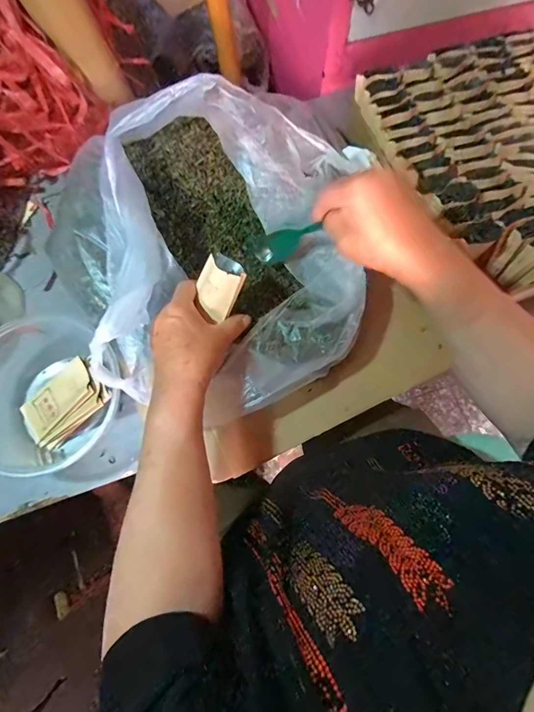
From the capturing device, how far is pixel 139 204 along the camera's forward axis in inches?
15.86

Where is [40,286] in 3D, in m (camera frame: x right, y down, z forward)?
(-0.303, -0.093, 0.508)

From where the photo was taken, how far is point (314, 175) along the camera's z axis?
0.41 meters

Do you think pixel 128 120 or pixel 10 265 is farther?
pixel 10 265

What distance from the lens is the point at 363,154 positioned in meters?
0.46

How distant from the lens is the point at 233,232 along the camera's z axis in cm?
50.1

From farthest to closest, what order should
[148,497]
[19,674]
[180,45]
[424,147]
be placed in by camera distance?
[180,45] → [19,674] → [424,147] → [148,497]

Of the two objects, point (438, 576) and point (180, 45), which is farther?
point (180, 45)

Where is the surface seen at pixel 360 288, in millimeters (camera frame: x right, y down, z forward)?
(104, -75, 426)

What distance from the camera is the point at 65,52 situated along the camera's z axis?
495 mm

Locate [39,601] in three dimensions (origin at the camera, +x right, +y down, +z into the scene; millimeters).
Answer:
(-348, 375, 581)

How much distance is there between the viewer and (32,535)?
0.60m

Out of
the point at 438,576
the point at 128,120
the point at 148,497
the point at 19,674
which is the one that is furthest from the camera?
the point at 19,674

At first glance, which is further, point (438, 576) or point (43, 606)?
point (43, 606)

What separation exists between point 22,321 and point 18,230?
141mm

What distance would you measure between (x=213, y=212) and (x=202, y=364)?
0.26 m

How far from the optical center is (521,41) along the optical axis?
49.4 cm

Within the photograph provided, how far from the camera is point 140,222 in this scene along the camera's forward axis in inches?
15.67

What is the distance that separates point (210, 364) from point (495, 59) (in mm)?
529

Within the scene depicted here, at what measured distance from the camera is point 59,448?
1.461ft

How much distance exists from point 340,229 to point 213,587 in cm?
29.9

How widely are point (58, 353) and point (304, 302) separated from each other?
0.32 metres

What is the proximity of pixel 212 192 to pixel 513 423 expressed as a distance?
435 mm
